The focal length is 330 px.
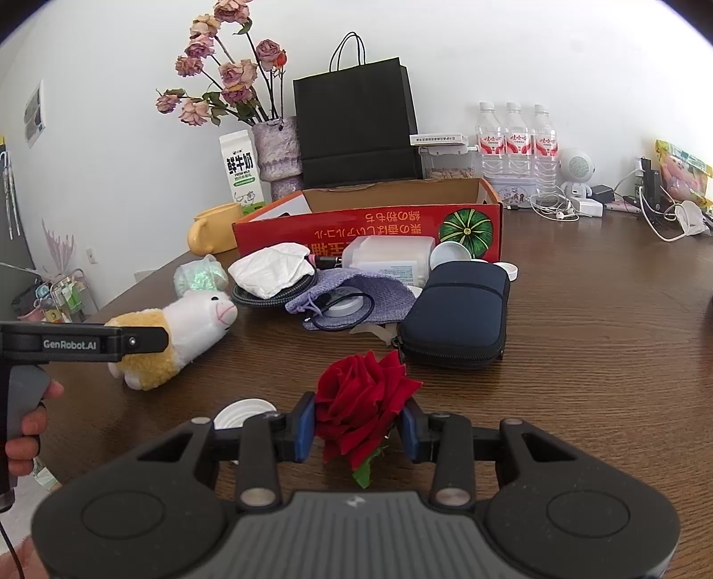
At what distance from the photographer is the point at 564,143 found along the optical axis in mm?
571

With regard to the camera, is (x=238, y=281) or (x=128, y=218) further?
(x=128, y=218)

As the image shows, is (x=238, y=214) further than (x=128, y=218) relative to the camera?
No

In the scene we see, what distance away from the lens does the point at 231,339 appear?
0.949ft

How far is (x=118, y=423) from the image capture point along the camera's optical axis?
7.92 inches

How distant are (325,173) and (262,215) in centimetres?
29.2

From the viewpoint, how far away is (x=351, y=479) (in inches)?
5.97

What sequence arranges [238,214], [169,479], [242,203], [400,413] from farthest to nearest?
[242,203] > [238,214] > [400,413] > [169,479]

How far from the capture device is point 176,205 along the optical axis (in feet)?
3.189

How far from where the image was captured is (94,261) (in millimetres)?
1286

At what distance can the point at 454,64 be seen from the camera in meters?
0.557

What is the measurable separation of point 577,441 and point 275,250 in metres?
0.324

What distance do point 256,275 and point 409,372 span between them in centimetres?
18.1

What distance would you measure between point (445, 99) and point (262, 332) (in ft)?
2.198

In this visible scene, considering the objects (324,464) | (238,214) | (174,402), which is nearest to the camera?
(324,464)

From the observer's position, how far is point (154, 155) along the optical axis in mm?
892

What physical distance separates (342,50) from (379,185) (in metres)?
0.424

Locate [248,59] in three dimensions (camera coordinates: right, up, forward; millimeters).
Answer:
(-227, 546, 502)

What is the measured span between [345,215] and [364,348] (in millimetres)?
175

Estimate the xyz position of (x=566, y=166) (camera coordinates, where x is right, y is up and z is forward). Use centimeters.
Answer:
(45.1, 33.6, 55.5)

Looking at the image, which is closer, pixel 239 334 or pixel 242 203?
pixel 239 334

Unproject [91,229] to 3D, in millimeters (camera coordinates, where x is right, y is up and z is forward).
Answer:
(-1294, 448, 1179)

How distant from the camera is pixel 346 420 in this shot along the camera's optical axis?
0.408 ft
